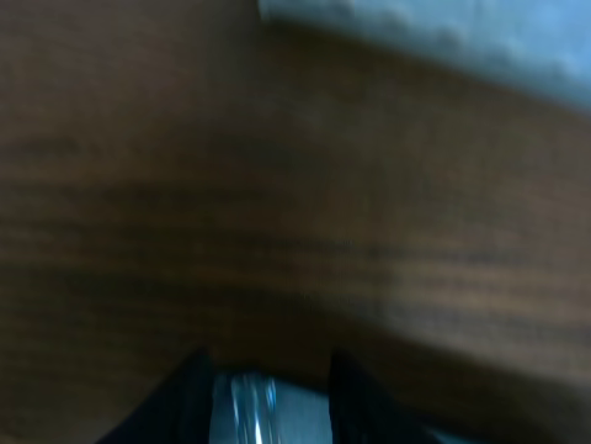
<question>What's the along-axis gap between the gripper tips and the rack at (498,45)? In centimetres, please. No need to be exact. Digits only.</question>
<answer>11</answer>
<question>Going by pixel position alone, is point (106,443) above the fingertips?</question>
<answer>no</answer>
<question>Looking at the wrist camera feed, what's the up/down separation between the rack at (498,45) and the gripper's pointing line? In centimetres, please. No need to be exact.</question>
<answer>up by 7</answer>
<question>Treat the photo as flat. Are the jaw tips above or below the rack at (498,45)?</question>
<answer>below</answer>
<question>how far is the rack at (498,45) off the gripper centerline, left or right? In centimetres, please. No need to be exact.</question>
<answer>right by 9</answer>
